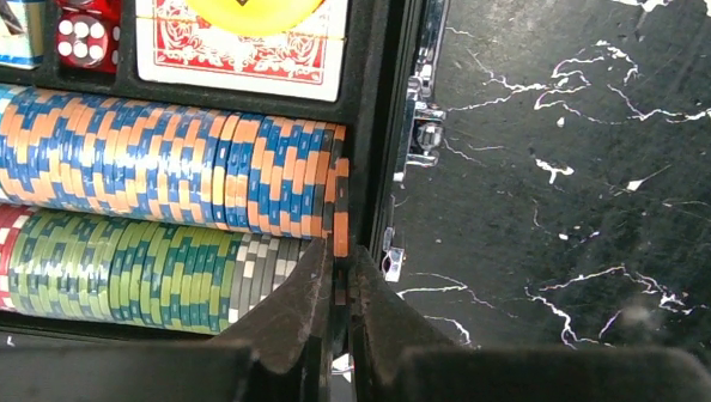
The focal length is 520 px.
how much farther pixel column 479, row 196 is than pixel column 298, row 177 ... 56mm
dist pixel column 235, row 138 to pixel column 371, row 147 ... 42mm
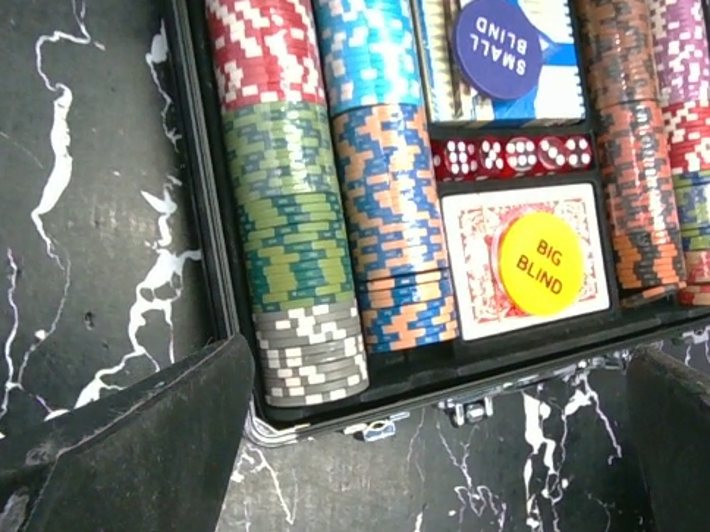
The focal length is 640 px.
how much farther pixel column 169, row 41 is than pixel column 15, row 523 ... 181mm
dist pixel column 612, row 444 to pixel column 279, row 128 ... 258mm
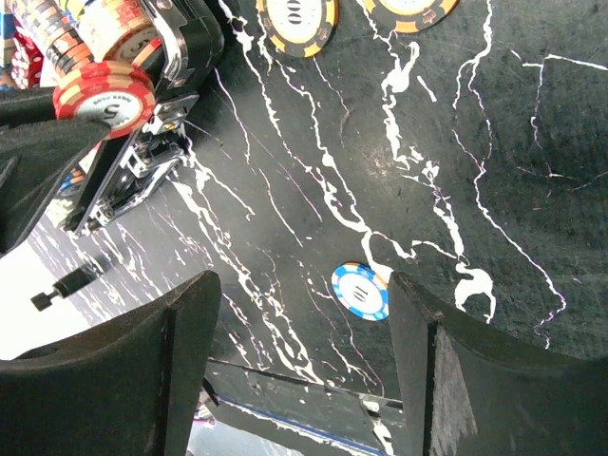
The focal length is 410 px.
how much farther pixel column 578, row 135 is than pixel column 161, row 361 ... 36mm
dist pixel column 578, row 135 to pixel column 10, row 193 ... 224mm
